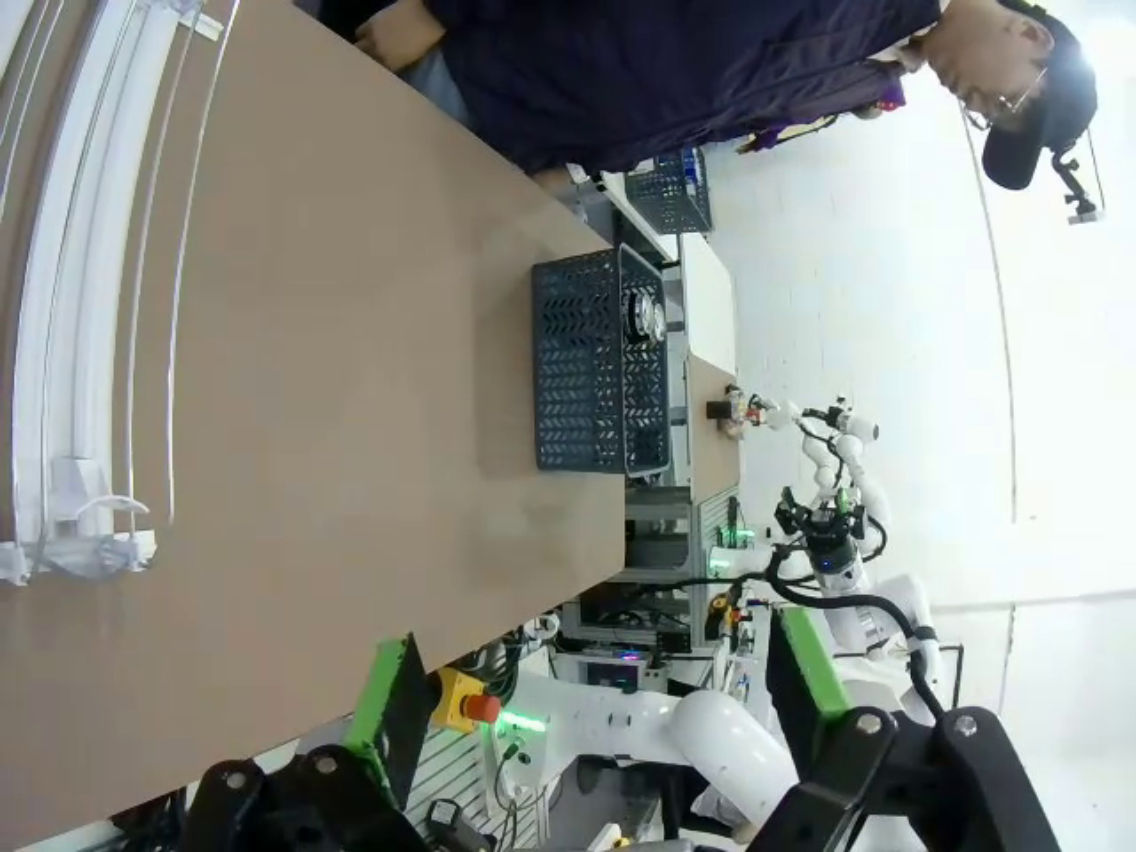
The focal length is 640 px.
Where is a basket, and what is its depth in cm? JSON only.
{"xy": [600, 409], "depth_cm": 79.2}
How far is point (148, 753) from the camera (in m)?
0.310
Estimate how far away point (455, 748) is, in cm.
87.7
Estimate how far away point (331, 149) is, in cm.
47.6
